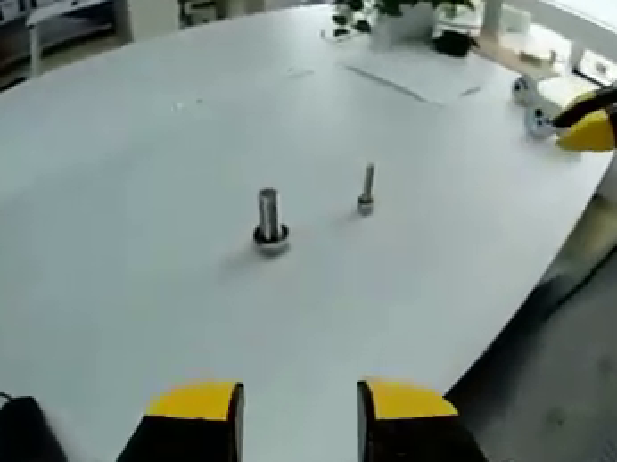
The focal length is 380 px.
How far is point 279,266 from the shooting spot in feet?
1.217

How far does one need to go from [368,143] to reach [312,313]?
300mm

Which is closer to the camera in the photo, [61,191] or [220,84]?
[61,191]

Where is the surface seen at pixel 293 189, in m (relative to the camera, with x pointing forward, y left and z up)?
(0.457, 0.018, 0.050)

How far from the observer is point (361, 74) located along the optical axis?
751 mm

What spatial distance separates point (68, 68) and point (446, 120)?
1000 millimetres

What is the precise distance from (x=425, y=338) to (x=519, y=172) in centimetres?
34.3

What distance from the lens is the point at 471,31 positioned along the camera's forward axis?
1136mm

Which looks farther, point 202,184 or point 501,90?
point 501,90

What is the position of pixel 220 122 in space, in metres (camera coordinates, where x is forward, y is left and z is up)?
(0.580, 0.142, 0.175)

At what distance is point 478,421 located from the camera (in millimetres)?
259

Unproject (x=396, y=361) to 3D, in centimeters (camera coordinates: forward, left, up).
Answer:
(30.0, -7.5, -11.0)

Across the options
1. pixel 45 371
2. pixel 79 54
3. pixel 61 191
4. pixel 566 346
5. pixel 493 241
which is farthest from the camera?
pixel 79 54

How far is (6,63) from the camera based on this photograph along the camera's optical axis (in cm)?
364.7

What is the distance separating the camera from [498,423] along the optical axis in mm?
256

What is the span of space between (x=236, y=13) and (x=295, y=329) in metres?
3.819

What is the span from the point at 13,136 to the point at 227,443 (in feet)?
2.628

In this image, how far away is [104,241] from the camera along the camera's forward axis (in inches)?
15.19

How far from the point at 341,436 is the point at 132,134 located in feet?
1.759

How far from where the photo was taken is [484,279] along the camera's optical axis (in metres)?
0.363

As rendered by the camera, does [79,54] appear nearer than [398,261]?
No

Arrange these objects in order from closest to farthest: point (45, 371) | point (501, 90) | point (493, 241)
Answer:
point (45, 371)
point (493, 241)
point (501, 90)

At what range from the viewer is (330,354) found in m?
0.305
